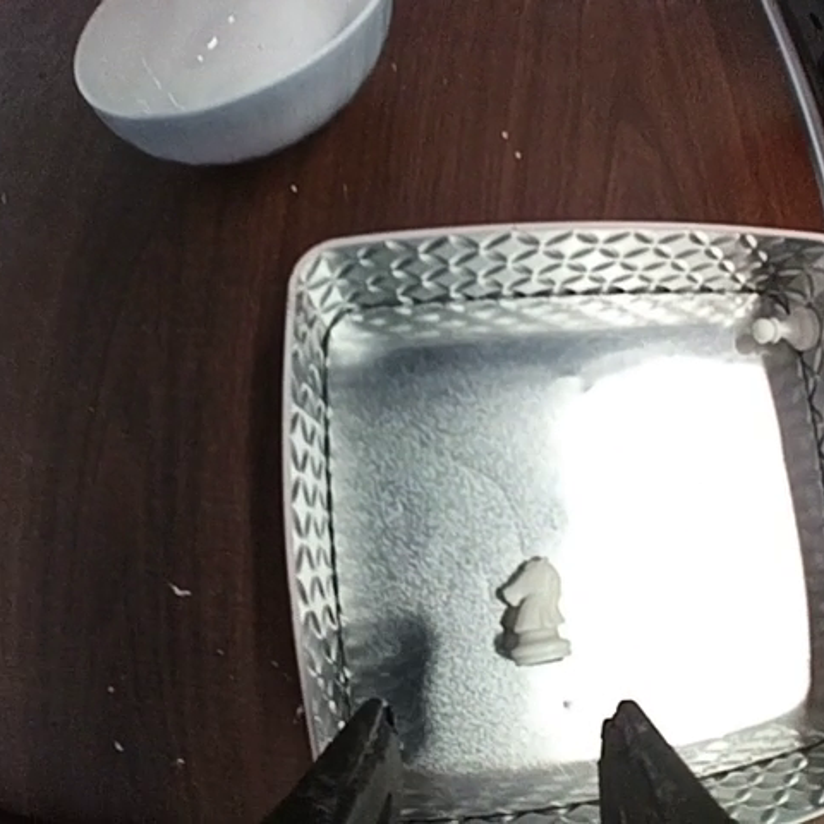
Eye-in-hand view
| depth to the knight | 17.2 cm |
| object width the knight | 1.6 cm |
